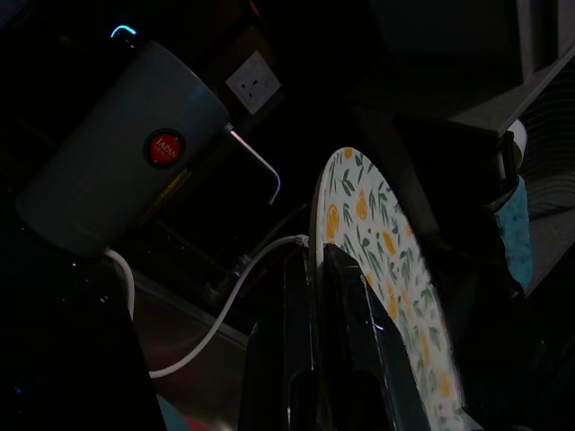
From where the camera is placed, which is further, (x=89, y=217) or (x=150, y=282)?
(x=150, y=282)

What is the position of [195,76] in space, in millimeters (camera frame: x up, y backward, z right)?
(146, -368, -98)

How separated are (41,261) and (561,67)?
0.693 m

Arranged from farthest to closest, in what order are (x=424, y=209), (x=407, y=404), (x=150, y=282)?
(x=424, y=209) > (x=150, y=282) > (x=407, y=404)

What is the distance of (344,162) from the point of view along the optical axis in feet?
0.573

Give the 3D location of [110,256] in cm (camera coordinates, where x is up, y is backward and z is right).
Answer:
(-4.9, -44.2, -22.4)

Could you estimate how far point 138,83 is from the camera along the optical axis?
1.202 feet

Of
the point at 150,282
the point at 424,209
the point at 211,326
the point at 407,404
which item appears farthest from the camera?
the point at 424,209

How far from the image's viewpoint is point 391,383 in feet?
0.210

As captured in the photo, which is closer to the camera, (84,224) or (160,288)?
(84,224)

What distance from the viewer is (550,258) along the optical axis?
0.842 m

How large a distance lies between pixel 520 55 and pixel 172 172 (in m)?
0.479

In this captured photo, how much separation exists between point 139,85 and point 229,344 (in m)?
0.467

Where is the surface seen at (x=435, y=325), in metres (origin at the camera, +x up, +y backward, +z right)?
(-0.073, -0.238, 0.098)

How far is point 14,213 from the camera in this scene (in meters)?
0.361

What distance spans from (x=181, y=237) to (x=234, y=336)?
206mm

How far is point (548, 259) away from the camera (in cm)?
84.2

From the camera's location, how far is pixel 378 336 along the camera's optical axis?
0.072 meters

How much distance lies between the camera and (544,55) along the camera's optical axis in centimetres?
49.4

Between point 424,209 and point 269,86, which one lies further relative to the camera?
point 424,209

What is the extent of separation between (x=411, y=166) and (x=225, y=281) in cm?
44.6

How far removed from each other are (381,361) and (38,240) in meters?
0.401

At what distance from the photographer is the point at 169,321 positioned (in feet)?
1.820
